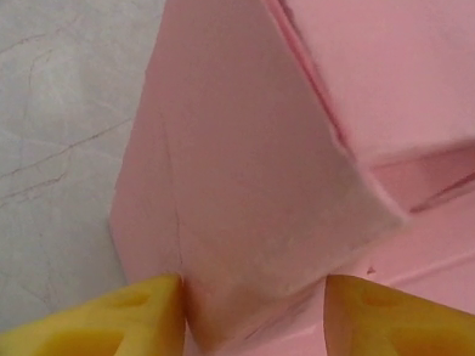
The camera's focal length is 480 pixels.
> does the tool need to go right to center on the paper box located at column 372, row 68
Yes.
